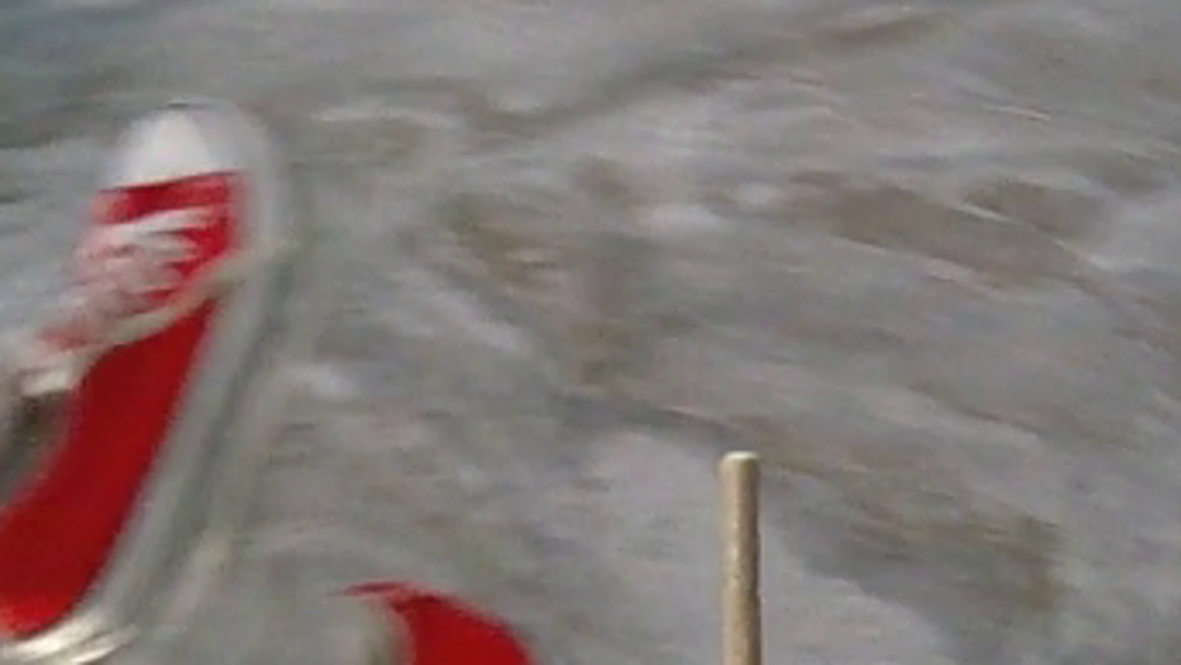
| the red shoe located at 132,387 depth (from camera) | 50.1 cm |
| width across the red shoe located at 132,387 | 8.1 cm |
